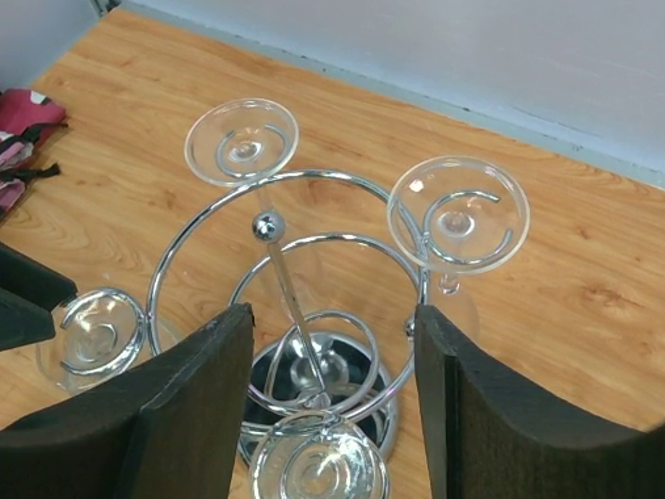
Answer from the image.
distance camera to point (457, 62): 62.7cm
distance camera to point (189, 331): 54.9cm
proximity winner point (245, 180) vs point (127, 359): Point (127, 359)
farther from lens, point (492, 466) or point (604, 280): Point (604, 280)
point (617, 315) camera range: 51.4cm
distance between point (189, 331) and point (127, 359): 26.8cm
